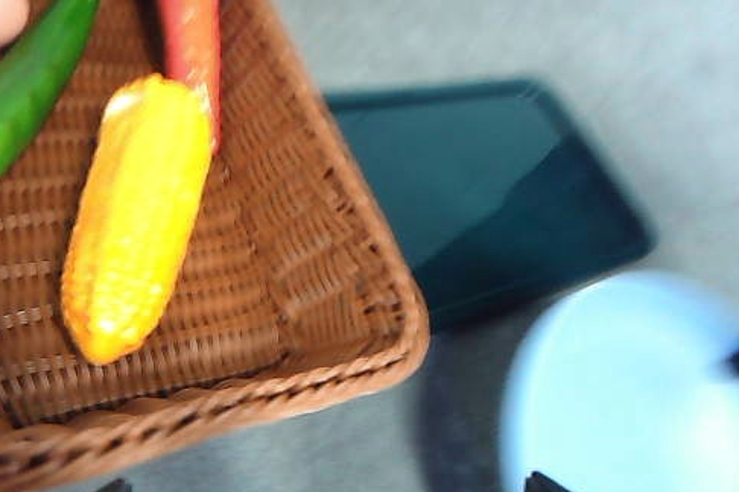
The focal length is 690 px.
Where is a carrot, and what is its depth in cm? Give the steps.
Position in the image: (190, 31)
Edges: (164, 58), (221, 58)
Apparent span = 221 - 164 = 57 px
Actual span ≈ 2.7 cm
Distance from the camera = focal length × actual span / apparent span = 690 × 2.7 / 57 = 32.7 cm
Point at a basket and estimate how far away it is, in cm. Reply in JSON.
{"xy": [335, 292], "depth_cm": 31.0}
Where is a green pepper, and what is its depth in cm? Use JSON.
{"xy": [6, 93], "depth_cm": 28.7}
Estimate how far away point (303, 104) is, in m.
0.326
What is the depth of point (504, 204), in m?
0.447
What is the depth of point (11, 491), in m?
0.203
